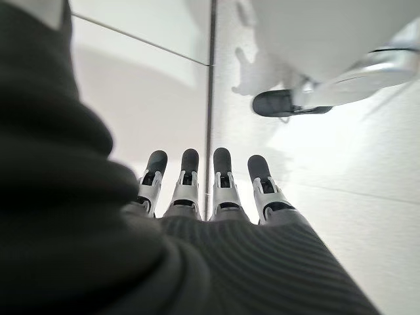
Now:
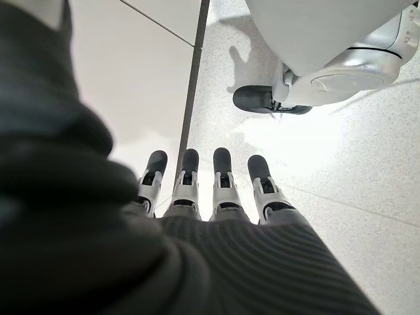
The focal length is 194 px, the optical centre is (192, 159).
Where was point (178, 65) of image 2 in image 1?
[195, 85]
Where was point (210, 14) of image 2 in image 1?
[218, 33]
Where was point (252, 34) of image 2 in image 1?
[261, 44]
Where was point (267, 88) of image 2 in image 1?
[285, 92]
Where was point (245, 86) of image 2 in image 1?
[263, 93]
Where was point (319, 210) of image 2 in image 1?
[359, 209]
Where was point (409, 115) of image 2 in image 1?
out of view
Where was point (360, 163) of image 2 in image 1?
[395, 153]
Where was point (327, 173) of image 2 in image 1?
[362, 169]
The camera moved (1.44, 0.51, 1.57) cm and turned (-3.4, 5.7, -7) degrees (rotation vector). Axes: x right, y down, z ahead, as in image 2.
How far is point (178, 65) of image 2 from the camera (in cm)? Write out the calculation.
Same point in image 1: (195, 85)
Lens distortion: small
Corrected for the turn = (195, 85) rotated by (3.4, -5.7, 7) degrees = (186, 71)
Parallax in x = 186 − 178 = 8 px, too small to triangulate
Depth by eye ≈ 39.2 cm
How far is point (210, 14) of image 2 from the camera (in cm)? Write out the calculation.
Same point in image 1: (218, 33)
Lens distortion: small
Corrected for the turn = (218, 33) rotated by (3.4, -5.7, 7) degrees = (216, 21)
Parallax in y = 21 − 14 = 7 px, too small to triangulate
Depth by eye ≈ 46.5 cm
